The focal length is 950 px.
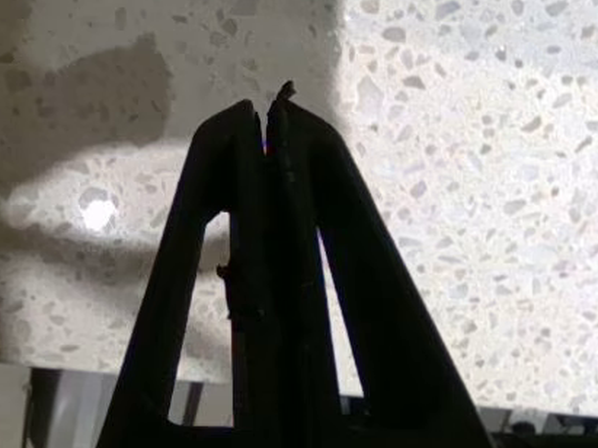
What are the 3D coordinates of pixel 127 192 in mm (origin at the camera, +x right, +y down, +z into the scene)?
(-36, -6, 196)

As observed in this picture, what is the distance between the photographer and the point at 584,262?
23.4 centimetres

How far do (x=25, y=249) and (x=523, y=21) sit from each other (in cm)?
11.3

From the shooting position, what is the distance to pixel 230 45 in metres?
0.183

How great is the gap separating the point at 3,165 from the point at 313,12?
0.227 feet

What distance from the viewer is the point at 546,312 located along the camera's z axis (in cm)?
24.0

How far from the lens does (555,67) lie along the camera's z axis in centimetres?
20.1

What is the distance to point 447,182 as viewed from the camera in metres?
0.212

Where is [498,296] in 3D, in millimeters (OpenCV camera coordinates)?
(47, 17, 234)

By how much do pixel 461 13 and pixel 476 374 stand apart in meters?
0.099

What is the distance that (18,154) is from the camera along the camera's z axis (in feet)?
0.611

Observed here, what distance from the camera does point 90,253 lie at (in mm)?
203

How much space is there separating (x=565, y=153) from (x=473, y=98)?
2.7 cm

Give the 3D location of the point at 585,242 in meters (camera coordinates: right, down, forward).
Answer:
(0.066, 0.004, 0.230)

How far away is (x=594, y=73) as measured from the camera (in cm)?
20.4

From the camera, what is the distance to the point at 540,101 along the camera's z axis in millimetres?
205

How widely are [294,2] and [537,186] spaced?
7.3cm
